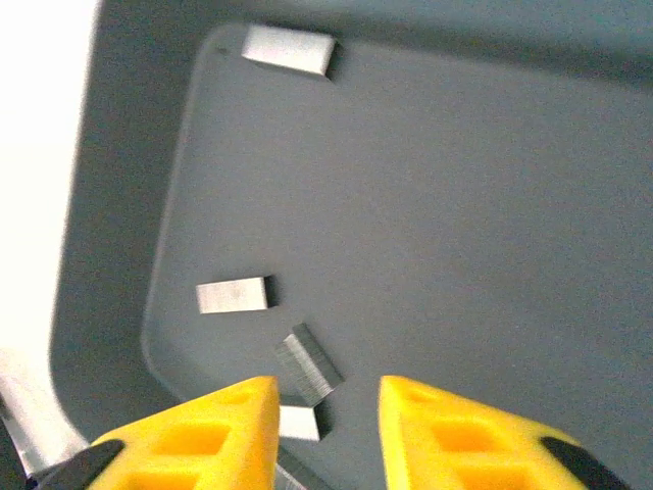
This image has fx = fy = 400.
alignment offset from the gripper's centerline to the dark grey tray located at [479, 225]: right 4.4 cm, then up 2.7 cm
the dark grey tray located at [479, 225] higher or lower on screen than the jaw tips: higher
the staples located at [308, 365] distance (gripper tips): 5.7 cm
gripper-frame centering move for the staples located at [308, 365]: left 0.7 cm, then down 3.3 cm
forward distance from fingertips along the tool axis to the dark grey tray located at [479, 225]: 3.9 cm
